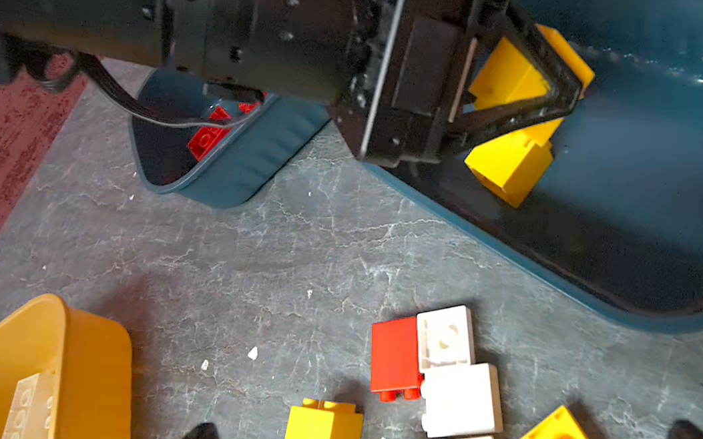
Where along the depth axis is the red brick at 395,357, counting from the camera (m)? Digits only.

0.273

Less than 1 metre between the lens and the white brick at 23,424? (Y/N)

Y.

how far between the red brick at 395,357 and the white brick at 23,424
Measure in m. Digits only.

0.346

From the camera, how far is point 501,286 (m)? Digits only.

0.263

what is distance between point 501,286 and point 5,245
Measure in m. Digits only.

0.651

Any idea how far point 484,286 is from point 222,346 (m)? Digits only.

0.215

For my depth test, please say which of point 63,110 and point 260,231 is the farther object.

point 63,110

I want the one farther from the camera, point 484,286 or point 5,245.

point 5,245

